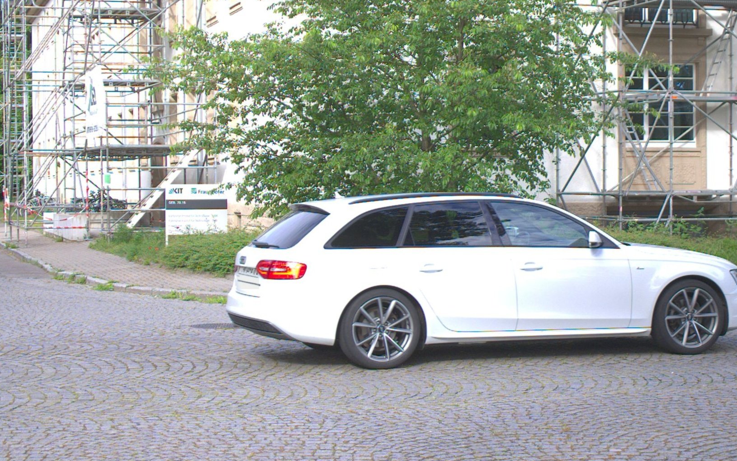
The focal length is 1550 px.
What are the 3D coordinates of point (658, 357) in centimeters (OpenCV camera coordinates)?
(247, 107, 1320)

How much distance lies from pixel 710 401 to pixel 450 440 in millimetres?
2400

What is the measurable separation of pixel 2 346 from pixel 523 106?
1280cm

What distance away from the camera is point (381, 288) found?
12434 mm

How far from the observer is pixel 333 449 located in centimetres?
890

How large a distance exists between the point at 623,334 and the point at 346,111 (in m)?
13.7

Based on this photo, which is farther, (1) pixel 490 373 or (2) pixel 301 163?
(2) pixel 301 163

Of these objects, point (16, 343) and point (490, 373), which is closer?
point (490, 373)

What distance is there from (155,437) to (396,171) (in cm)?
1844

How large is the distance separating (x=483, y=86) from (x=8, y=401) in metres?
15.1

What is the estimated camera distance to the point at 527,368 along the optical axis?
12.6 m

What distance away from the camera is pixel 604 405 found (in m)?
10.5

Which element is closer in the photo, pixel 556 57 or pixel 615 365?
pixel 615 365

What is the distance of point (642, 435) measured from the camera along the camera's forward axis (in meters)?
9.36

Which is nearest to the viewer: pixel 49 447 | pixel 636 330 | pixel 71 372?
pixel 49 447

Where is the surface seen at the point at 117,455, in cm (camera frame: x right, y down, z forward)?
(-139, 124, 861)

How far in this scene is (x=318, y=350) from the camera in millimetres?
12345

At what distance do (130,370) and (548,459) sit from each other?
193 inches

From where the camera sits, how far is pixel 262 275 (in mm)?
12085

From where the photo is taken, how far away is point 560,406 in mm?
10580

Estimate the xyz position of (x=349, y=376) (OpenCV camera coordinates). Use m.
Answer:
(-0.15, 1.14, 12.19)

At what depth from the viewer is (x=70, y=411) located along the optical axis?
10380 millimetres

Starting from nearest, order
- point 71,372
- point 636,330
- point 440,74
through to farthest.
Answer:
point 71,372 → point 636,330 → point 440,74
